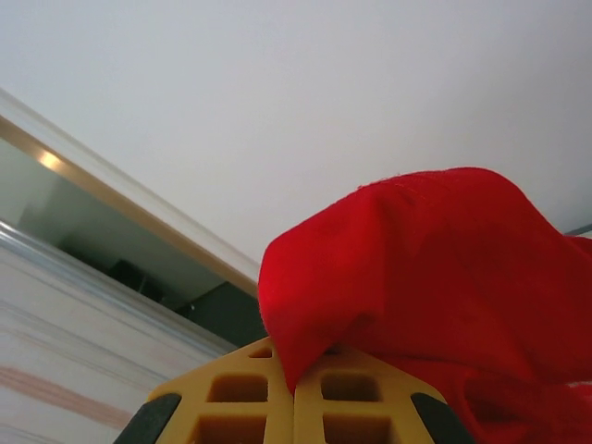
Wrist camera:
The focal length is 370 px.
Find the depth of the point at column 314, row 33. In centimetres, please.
It's 47.2cm away.

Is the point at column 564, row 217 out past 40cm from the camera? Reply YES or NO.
YES

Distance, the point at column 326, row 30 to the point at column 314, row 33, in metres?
Roughly 0.016m.

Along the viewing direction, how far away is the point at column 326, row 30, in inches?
Estimated at 18.4in.

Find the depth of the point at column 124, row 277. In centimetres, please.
About 347.5cm.

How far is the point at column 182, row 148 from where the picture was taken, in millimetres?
It's roughly 653mm from the lens.

